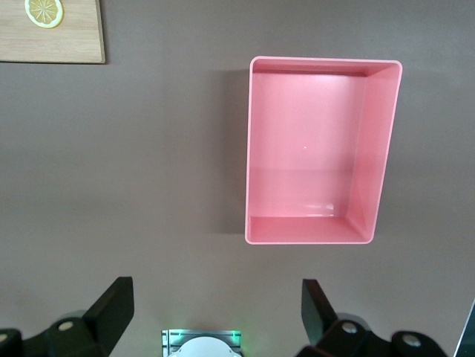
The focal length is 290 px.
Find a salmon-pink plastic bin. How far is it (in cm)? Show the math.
Pixel: (322, 111)
Edges: (320, 242), (326, 59)
Span in pixels = √((326 − 320)² + (242 − 59)²) = 183 px
Real span ≈ 32.3 cm
Distance = focal length × real span / span in pixels = 290 × 32.3 / 183 = 51.2 cm
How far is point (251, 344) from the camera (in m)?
0.726
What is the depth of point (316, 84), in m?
0.545
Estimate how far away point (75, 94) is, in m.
0.536
